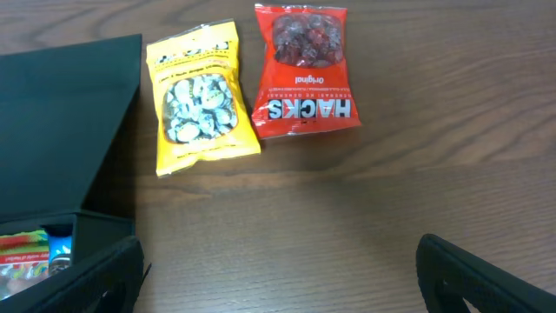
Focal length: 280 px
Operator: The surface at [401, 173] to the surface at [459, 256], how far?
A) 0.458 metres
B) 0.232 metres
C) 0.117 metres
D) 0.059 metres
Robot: B
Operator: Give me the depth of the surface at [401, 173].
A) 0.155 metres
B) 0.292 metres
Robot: B
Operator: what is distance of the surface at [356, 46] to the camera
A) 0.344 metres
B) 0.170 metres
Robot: A
